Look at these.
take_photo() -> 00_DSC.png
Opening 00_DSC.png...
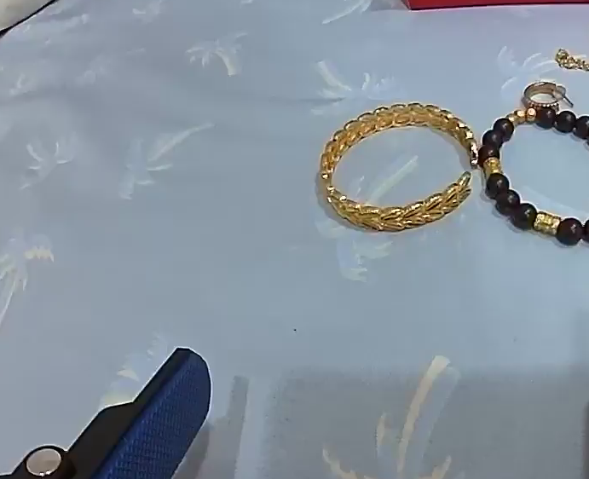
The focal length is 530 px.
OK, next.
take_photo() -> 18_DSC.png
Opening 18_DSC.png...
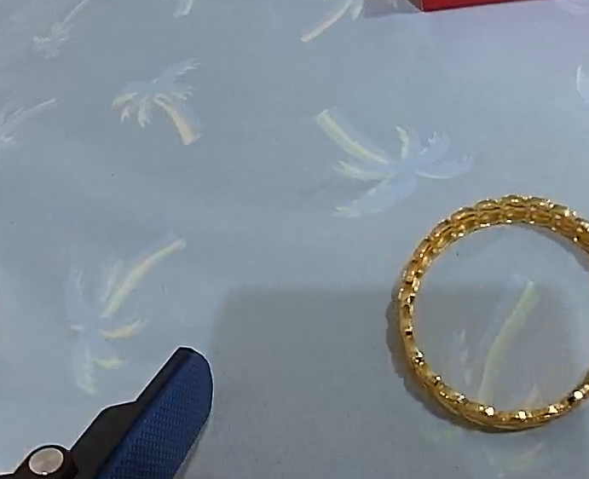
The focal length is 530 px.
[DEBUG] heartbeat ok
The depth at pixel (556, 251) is 12.3 centimetres.
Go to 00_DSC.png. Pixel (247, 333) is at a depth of 16.1 centimetres.
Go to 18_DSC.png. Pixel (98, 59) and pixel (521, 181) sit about 20.4 centimetres from each other.
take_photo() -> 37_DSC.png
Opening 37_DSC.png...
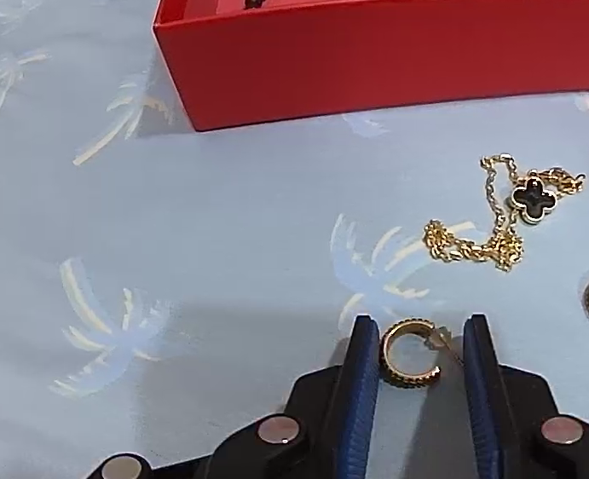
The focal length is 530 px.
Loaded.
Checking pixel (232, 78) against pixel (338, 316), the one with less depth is pixel (338, 316).
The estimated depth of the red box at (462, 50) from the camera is 15.6 centimetres.
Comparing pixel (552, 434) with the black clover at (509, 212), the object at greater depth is the black clover at (509, 212).
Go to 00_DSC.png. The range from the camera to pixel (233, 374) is 15.3 centimetres.
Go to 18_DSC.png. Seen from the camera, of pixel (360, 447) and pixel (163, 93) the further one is pixel (163, 93).
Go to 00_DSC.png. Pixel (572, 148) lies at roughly 17.2 centimetres from the camera.
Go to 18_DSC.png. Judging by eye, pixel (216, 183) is 16.8 centimetres from the camera.
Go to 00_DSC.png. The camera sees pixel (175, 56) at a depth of 30.0 centimetres.
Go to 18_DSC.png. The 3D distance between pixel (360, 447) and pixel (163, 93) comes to 15.5 centimetres.
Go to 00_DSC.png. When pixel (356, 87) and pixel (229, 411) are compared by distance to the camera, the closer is pixel (229, 411).
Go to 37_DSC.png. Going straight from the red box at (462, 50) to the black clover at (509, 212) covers 5.6 centimetres.
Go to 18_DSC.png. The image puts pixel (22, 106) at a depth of 23.3 centimetres.
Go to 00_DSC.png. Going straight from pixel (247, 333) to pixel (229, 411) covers 2.6 centimetres.
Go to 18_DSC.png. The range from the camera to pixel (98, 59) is 23.6 centimetres.
